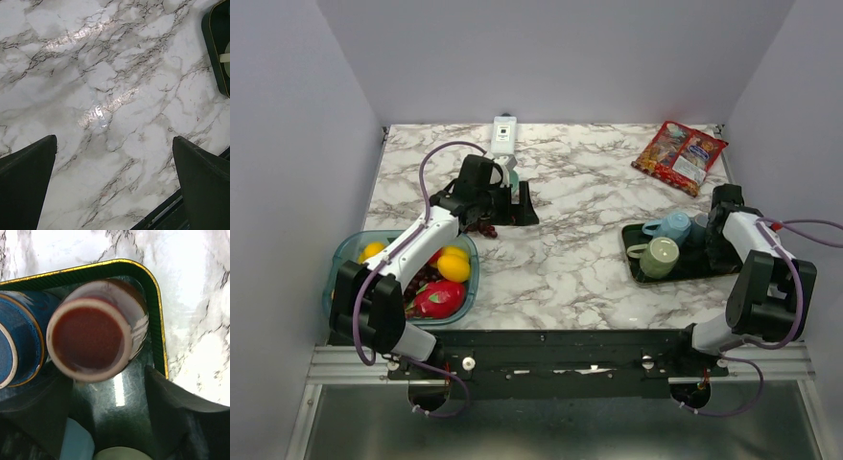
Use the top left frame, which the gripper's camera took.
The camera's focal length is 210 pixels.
50 cm: is the surface at <195, 1> farther than that from the camera?
A. Yes B. No
-> B. No
Who's farther from the camera here, the surface at <50, 171> or the surface at <73, 101>?
A. the surface at <73, 101> B. the surface at <50, 171>
-> A. the surface at <73, 101>
How far does the surface at <73, 101> sit from the surface at <50, 171>?
A. 27.9 cm B. 14.6 cm C. 53.3 cm
-> B. 14.6 cm
Tell me by how much the surface at <226, 9> is farther from the camera than the marble at <113, 159>.
A. 2.7 cm B. 5.6 cm
-> B. 5.6 cm
The surface at <109, 33> is how far from the camera?
A. 28.2 cm B. 15.2 cm
-> A. 28.2 cm
Give the range difference of the surface at <126, 86> relative to the surface at <24, 190>.
A. 6.3 cm B. 11.4 cm C. 20.4 cm D. 36.6 cm
-> C. 20.4 cm
